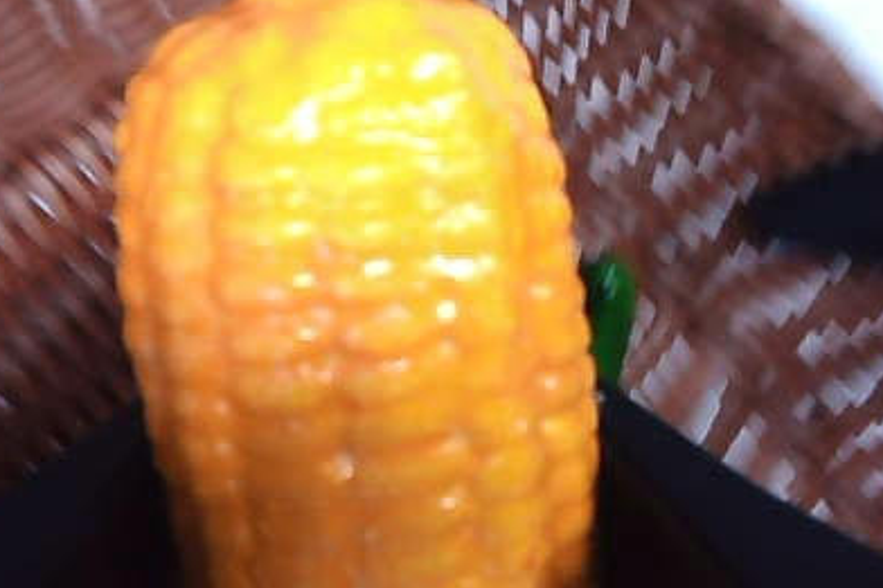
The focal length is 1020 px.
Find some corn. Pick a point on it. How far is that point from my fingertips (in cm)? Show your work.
Where the fingertips would meet: at (381, 399), depth: about 13.3 cm
Corn: at (357, 332), depth: about 8.8 cm
Ahead = object depth - fingertip depth = 8.8 - 13.3 = -4.5 cm
Right of the fingertips: about -0.2 cm
Down from the fingertips: about -1.5 cm
Straight-line distance = sqrt(ahead^2 + right^2 + down^2) = sqrt((-4.5)^2 + (-0.2)^2 + (-1.5)^2) = 4.7 cm
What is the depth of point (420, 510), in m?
0.091
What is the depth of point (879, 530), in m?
0.257
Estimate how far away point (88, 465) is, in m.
0.102
